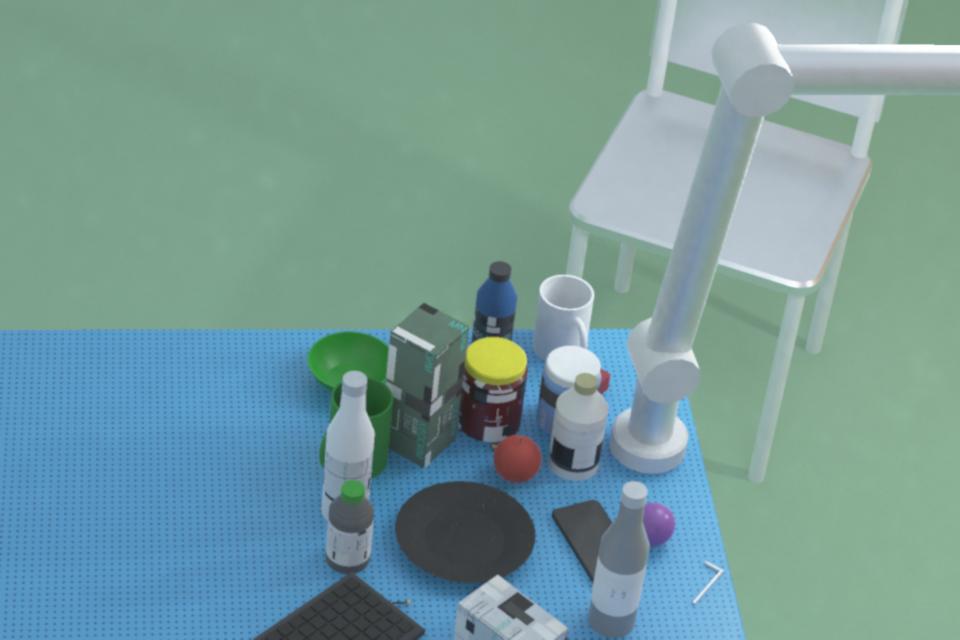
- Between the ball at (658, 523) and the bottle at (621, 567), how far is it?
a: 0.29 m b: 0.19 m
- b
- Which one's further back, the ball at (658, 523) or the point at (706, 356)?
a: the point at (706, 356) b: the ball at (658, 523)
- a
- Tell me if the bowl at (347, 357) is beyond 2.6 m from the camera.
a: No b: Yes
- b
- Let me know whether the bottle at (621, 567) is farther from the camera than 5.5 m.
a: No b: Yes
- a
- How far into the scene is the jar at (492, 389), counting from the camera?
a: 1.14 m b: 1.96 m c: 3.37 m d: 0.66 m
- c
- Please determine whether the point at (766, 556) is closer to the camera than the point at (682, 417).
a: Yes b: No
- b
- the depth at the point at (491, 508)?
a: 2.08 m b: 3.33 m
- b
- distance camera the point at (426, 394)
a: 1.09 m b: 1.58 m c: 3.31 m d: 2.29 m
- c
